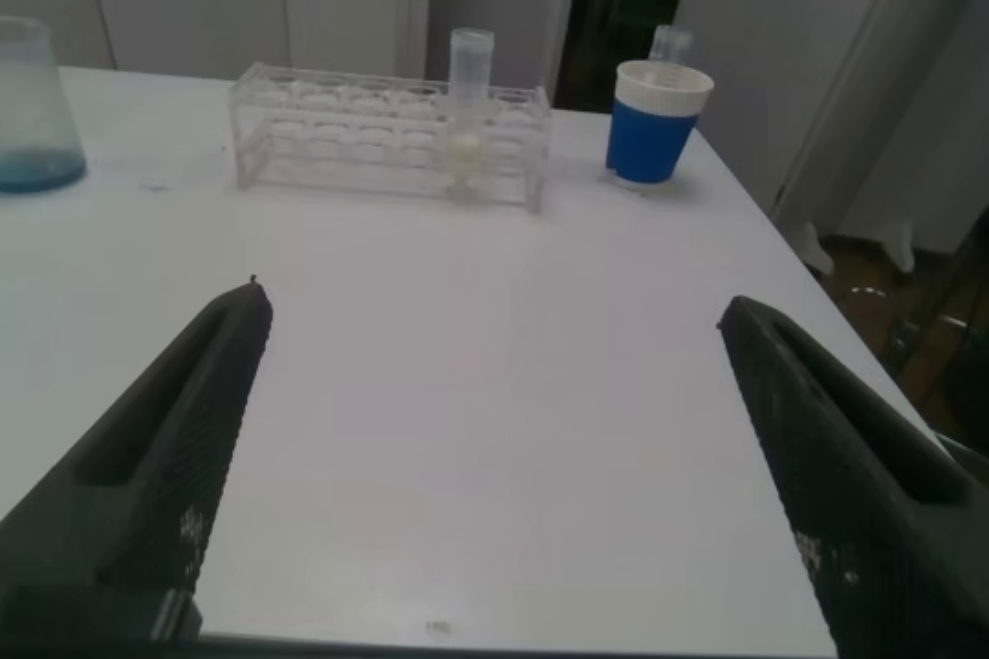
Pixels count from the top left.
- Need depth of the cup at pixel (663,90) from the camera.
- about 45.4 centimetres
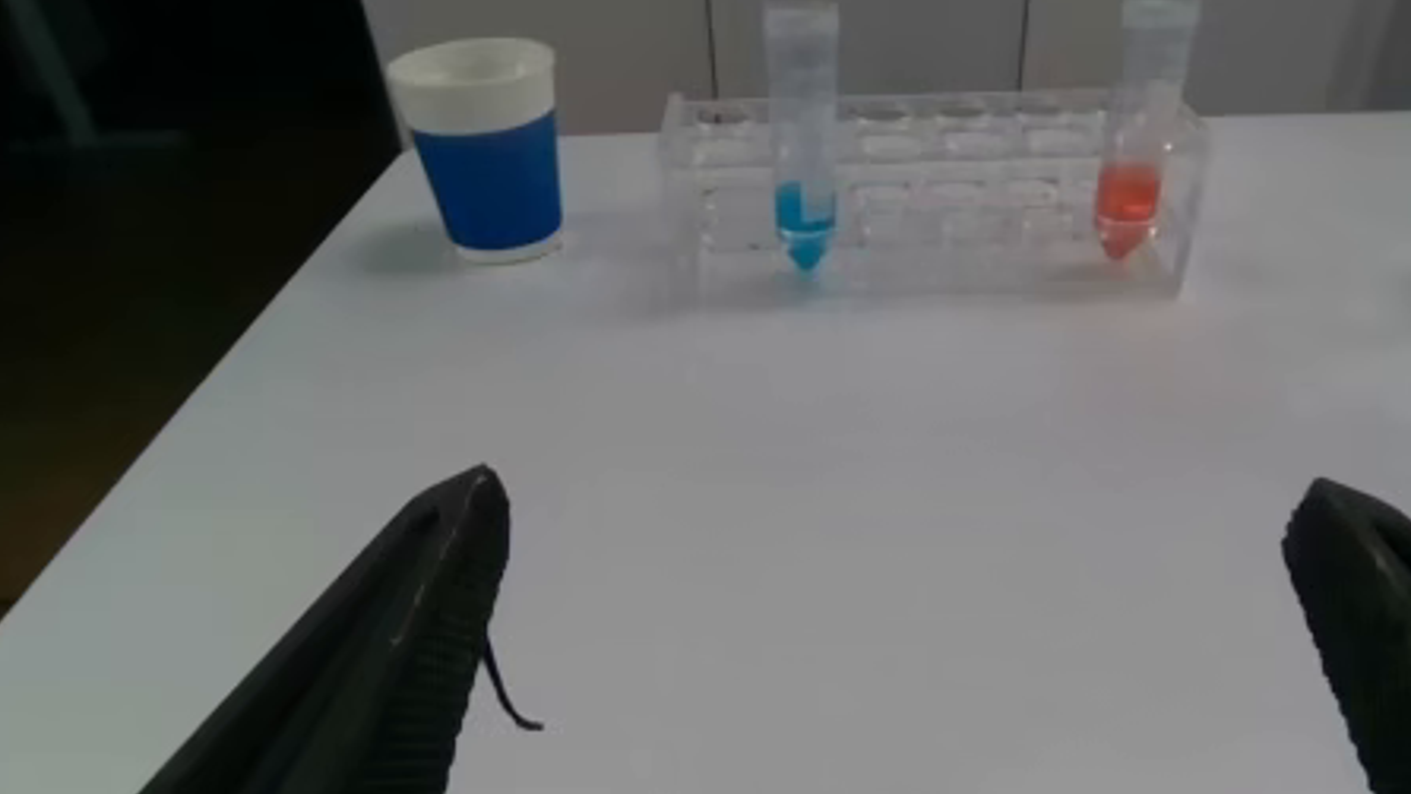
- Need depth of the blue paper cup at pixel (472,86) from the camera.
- about 45.6 centimetres
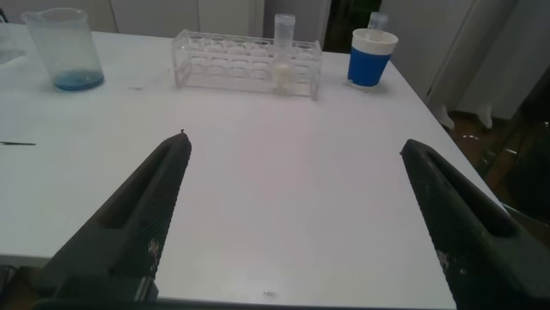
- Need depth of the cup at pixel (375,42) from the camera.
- about 45.4 centimetres
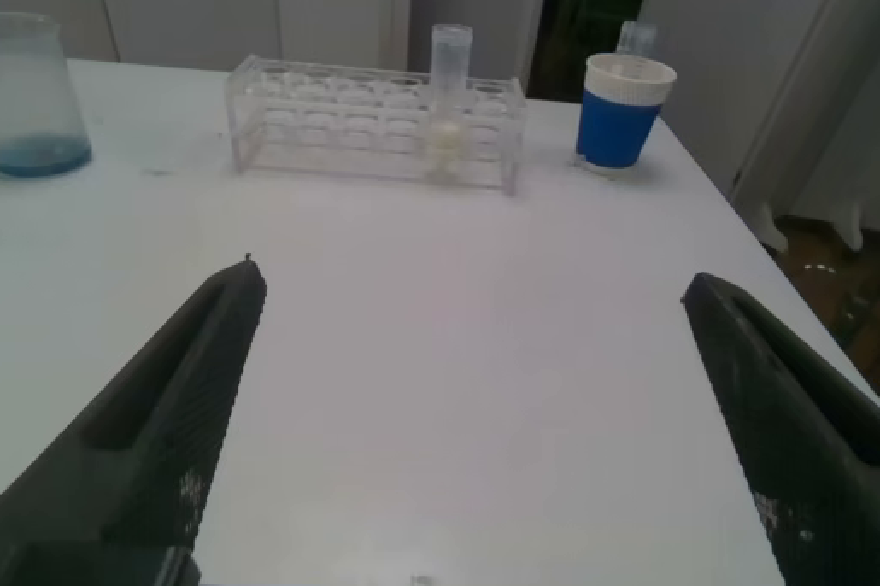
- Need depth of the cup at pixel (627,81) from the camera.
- about 45.5 centimetres
